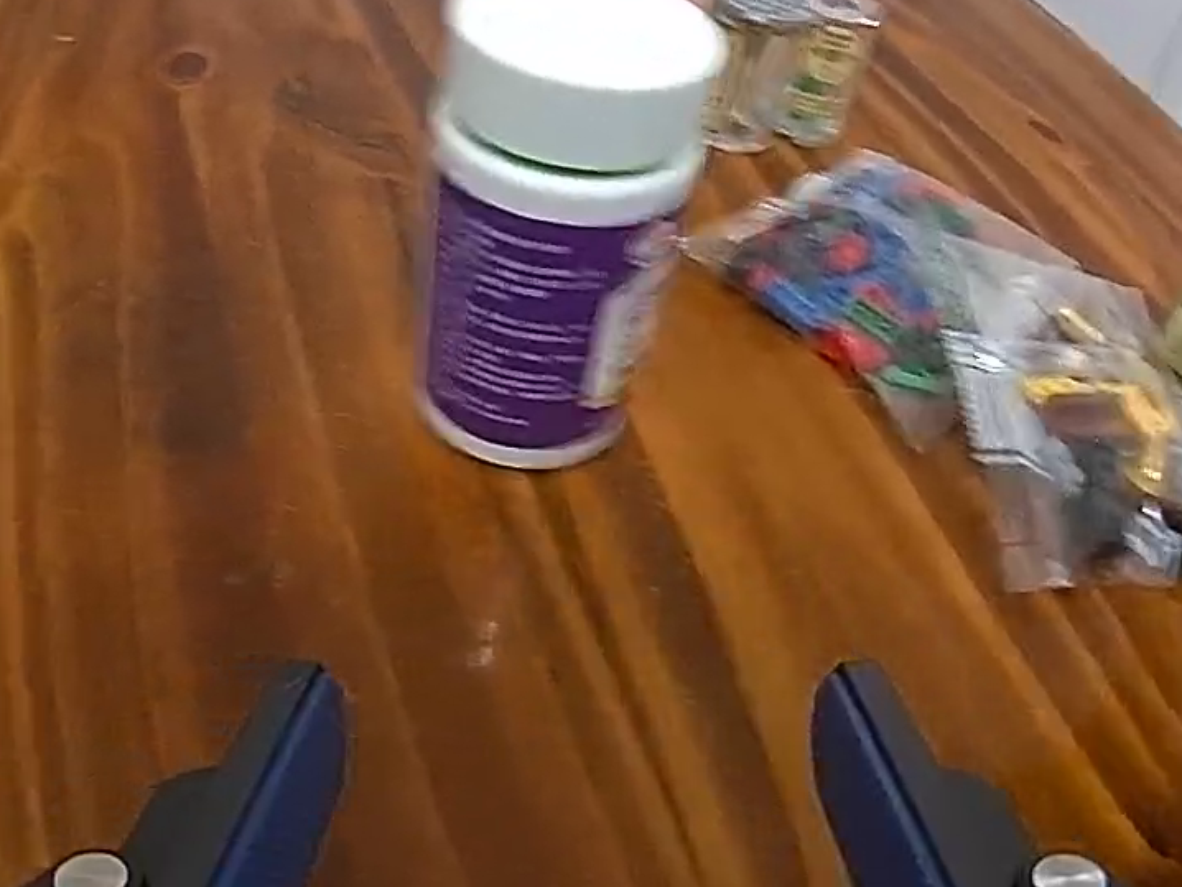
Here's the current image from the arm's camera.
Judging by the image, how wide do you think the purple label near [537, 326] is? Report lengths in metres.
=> 0.043 metres
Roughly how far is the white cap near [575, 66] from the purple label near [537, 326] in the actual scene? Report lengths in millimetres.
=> 52 millimetres
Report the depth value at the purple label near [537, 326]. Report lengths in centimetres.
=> 18.8 centimetres
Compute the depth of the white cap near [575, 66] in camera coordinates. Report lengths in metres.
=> 0.154 metres
